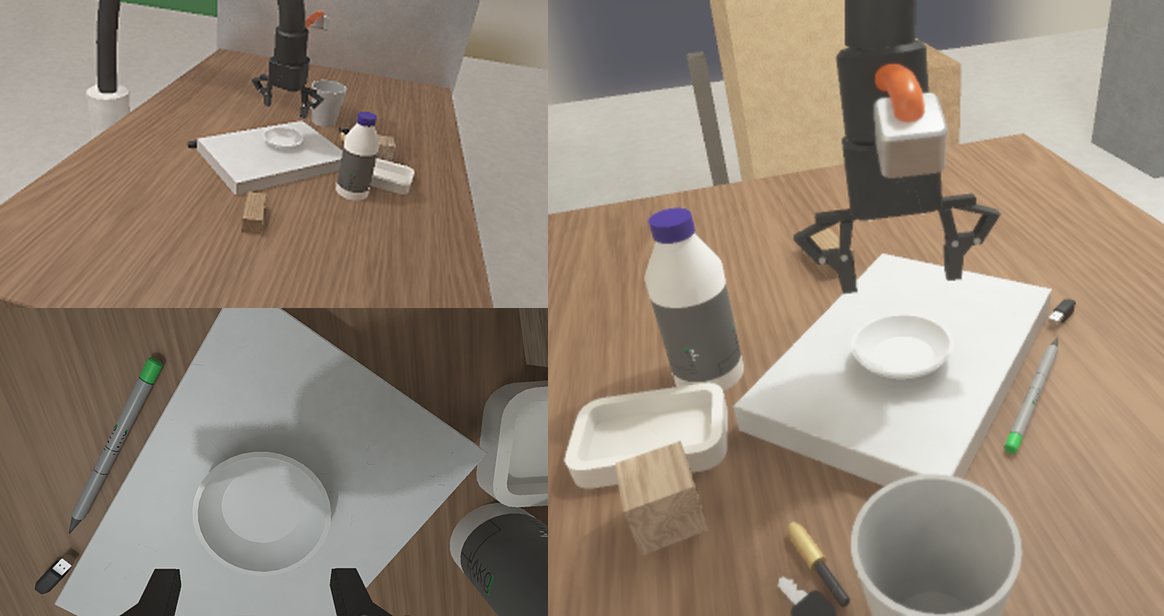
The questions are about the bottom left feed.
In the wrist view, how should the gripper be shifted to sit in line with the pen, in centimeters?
left by 8.6 cm, up by 2.0 cm
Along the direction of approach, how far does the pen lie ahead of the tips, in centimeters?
9.2 cm
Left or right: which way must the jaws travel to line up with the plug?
left
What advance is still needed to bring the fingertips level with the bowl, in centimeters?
6.3 cm
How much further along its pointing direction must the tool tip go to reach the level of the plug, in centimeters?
7.6 cm
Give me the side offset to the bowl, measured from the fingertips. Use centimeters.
right by 0.3 cm
